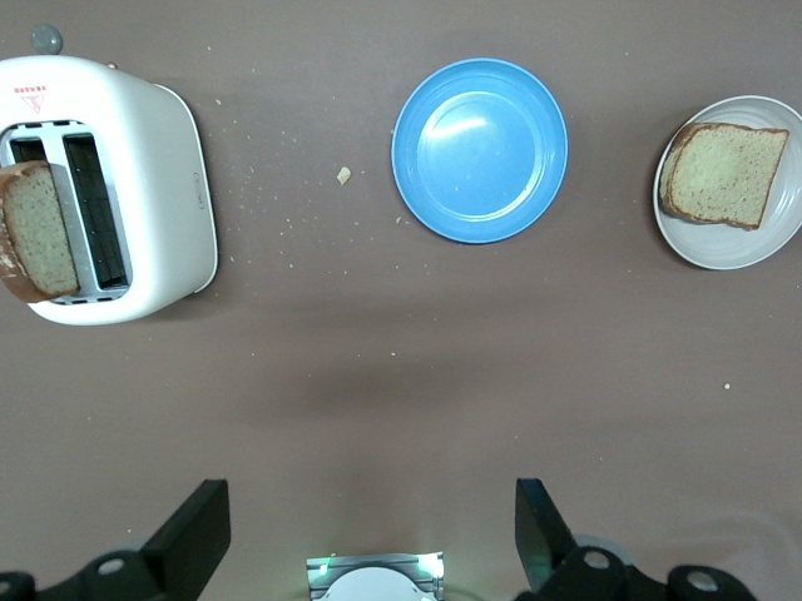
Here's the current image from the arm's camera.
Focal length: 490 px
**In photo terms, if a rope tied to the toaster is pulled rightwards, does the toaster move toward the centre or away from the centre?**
Toward the centre

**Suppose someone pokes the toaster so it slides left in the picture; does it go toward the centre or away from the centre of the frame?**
Away from the centre

